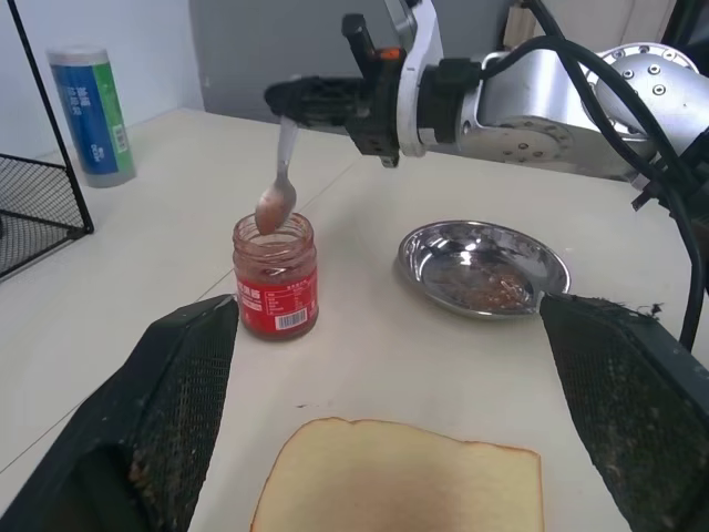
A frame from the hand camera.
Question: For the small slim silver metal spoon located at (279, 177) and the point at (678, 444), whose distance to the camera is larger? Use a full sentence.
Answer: From the camera's viewpoint, the farther of the small slim silver metal spoon located at (279, 177) and the point at (678, 444) is the small slim silver metal spoon located at (279, 177).

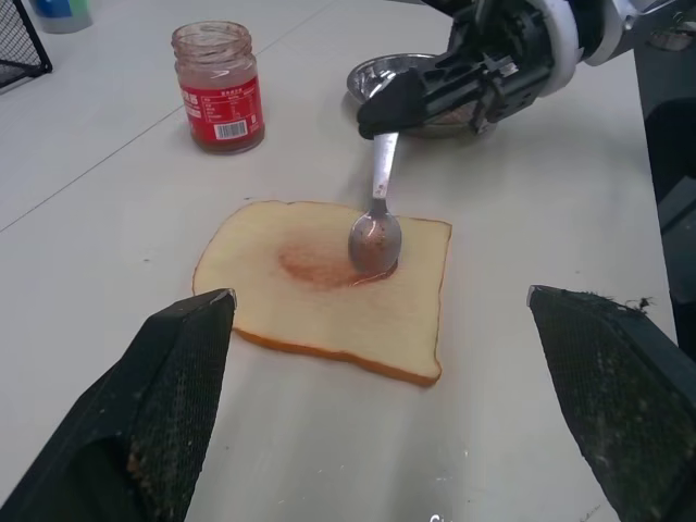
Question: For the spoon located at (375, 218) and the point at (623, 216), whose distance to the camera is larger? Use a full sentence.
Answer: From the camera's viewpoint, the farther of the spoon located at (375, 218) and the point at (623, 216) is the point at (623, 216).

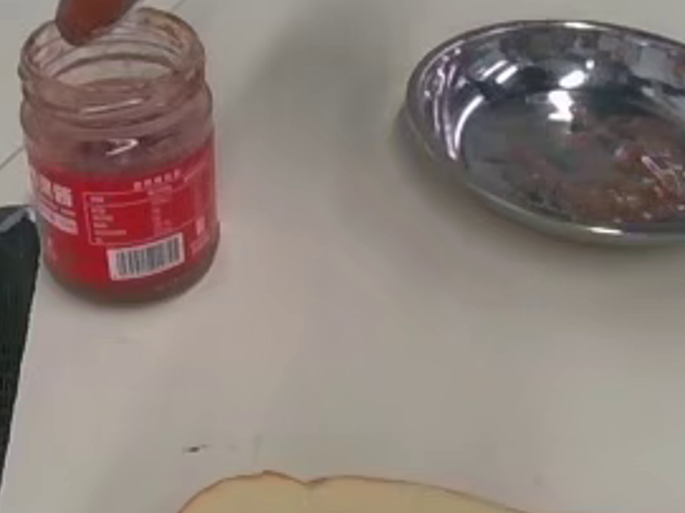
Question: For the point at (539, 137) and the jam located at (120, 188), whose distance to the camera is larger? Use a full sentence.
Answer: From the camera's viewpoint, the farther of the point at (539, 137) and the jam located at (120, 188) is the point at (539, 137).

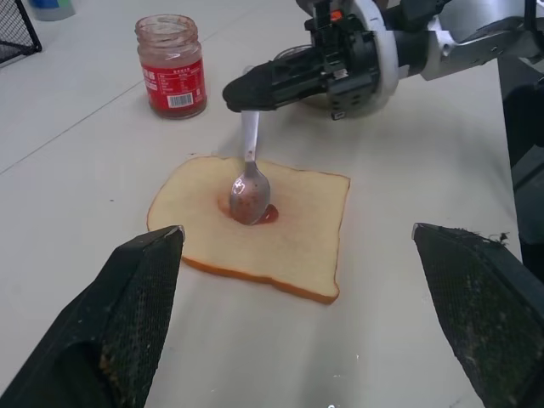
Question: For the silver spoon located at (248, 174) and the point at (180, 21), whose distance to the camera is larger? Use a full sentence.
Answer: From the camera's viewpoint, the farther of the silver spoon located at (248, 174) and the point at (180, 21) is the point at (180, 21).

